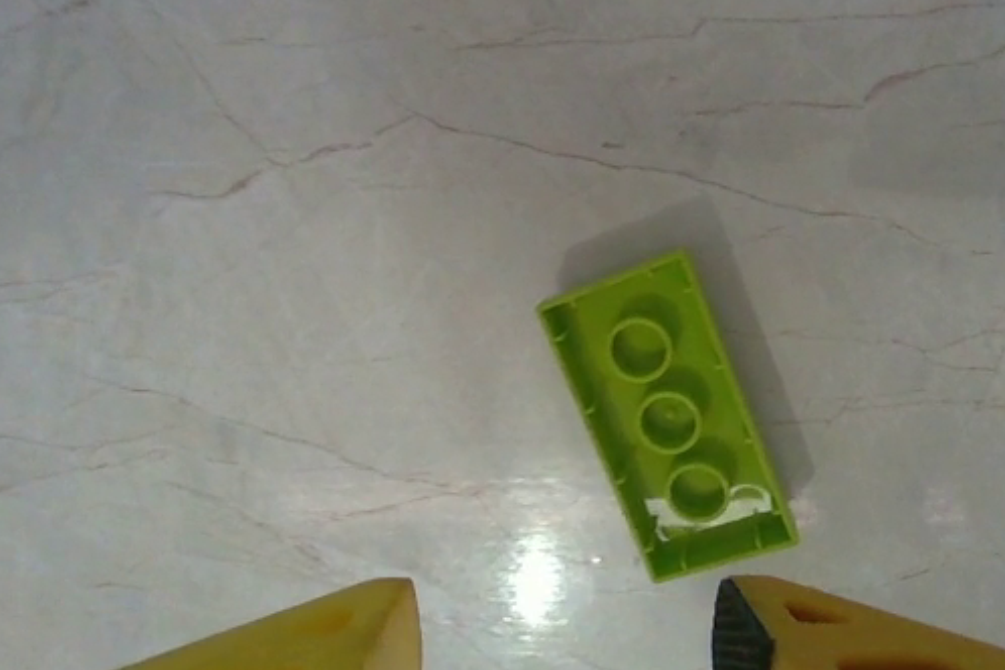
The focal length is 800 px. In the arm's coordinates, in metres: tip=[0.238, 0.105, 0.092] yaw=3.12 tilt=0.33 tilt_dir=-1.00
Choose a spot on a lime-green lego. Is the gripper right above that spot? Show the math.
Lime-green lego: at (666, 414)
Where the gripper would land: (632, 425)
Error right in the image ≈ 0.007 m
Error up in the image ≈ 0.002 m
Image right, in the arm's axes = (cos(yaw), sin(yaw)) = (cos(3.12), sin(3.12)) = (-1.000, 0.022)
Image up, in the arm's axes = (-sin(yaw), cos(yaw)) = (-0.022, -1.000)
Move = error right × image right + error up × image up = 0.007 × (-1.000, 0.022) + 0.002 × (-0.022, -1.000) = (-0.007, -0.002) m
New position = tip + move = (0.238, 0.105) + (-0.007, -0.002) = (0.231, 0.103) m
Distance to move = √((-0.007)² + (-0.002)²) = 0.007 m
Lined up (within 0.02 m)? 0.007 < 0.02, so yes
